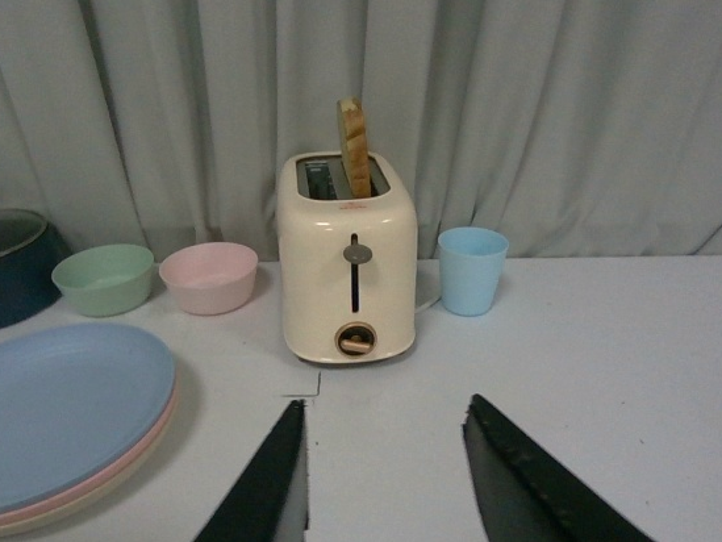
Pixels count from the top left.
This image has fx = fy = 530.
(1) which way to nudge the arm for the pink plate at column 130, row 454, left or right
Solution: left
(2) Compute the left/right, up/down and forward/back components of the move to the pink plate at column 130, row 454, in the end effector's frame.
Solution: 14.6 cm to the left, 22.3 cm down and 19.2 cm forward
